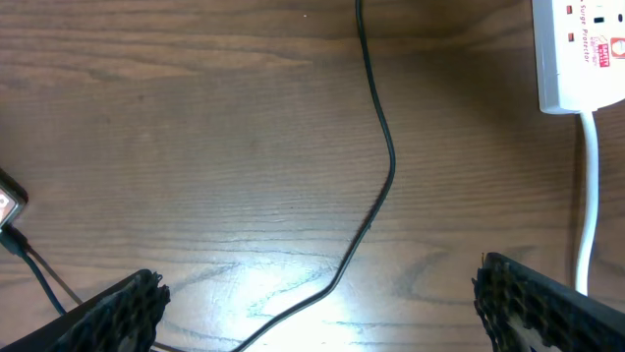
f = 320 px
> So is the surface at (352, 99) further from the camera than 50 centimetres, would you say?
(1) No
(2) Yes
(1)
> Calculate the distance from the surface at (311, 156) to the surface at (253, 198).
(1) 14 centimetres
(2) 7 centimetres
(2)
> For this image, is the surface at (311, 156) less than 40 centimetres away from the camera?
(1) No
(2) Yes
(2)
